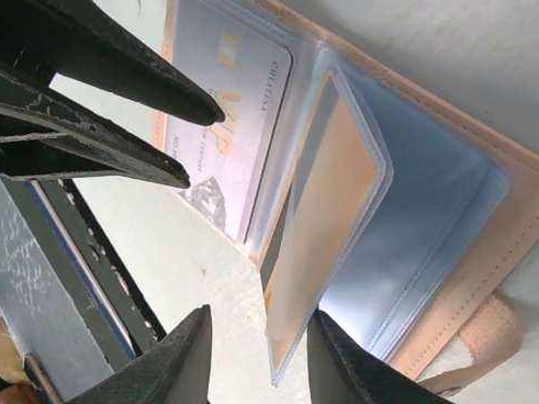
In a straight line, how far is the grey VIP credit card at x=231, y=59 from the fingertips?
Around 9.3 centimeters
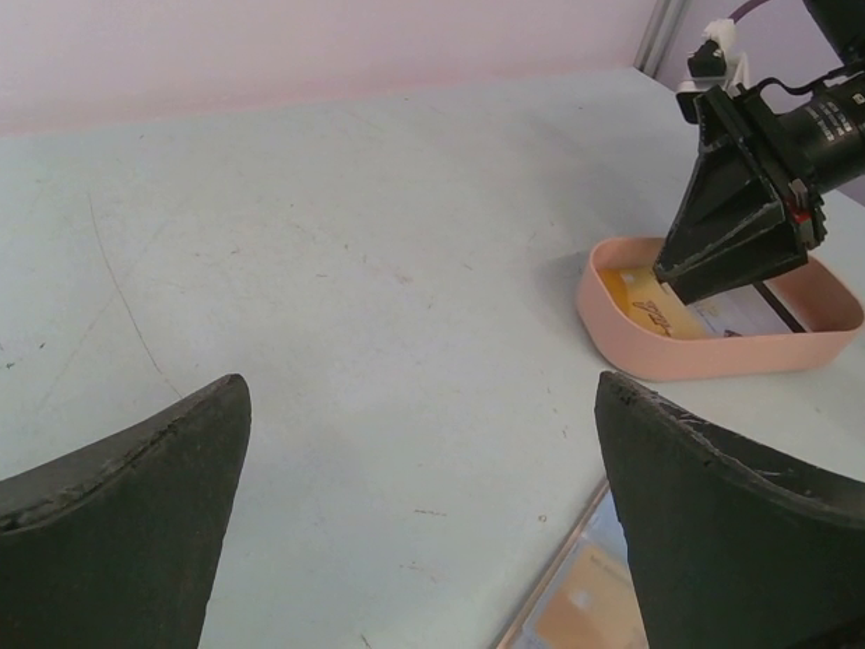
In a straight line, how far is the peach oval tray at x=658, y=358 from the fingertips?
Around 25.7 centimeters
